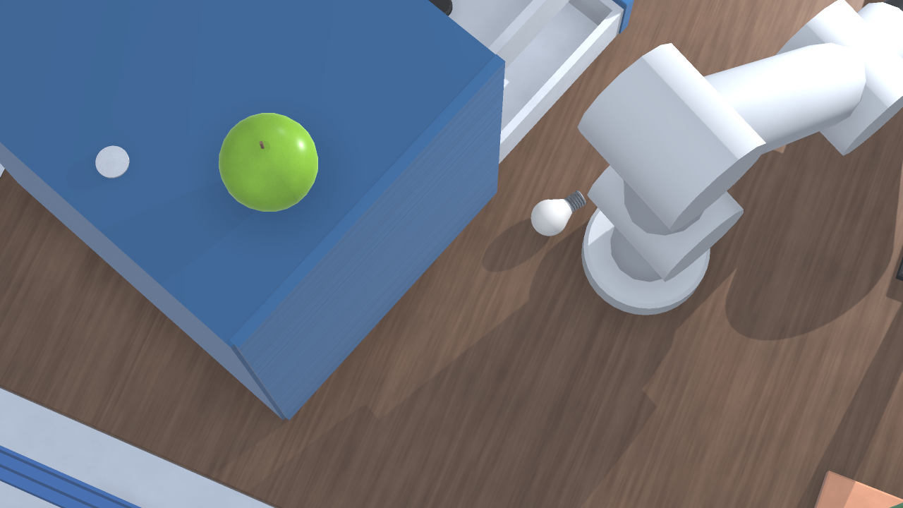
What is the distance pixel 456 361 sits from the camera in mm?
1460

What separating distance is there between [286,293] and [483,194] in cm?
37.0

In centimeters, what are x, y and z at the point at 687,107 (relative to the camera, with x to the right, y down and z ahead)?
(16.4, -10.2, 105.6)

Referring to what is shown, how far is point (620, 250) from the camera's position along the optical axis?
55.36 inches

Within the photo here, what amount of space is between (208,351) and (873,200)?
664mm

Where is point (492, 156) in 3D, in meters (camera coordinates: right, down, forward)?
(0.037, -0.088, 1.377)

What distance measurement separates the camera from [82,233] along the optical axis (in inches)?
54.27

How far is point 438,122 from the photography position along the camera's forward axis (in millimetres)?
1170

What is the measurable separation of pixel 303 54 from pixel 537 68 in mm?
397

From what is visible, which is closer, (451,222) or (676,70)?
(676,70)

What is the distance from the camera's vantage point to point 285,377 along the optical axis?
131.0 cm

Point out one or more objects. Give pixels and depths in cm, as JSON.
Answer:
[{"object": "bulb", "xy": [555, 213], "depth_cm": 146.2}]

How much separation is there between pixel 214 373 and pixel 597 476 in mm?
378

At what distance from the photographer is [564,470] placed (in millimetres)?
1431

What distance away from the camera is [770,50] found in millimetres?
1542

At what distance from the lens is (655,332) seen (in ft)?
4.808

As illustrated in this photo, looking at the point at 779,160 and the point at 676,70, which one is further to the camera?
the point at 779,160

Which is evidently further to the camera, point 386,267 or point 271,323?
point 386,267
